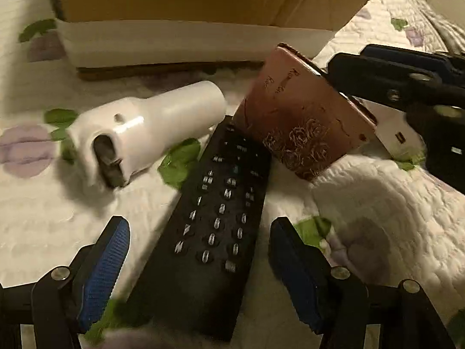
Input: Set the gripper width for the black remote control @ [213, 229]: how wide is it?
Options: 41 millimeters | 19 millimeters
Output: 41 millimeters
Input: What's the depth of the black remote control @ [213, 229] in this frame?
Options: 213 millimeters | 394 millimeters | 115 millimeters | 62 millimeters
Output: 115 millimeters
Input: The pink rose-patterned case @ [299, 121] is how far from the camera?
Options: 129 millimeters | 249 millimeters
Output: 129 millimeters
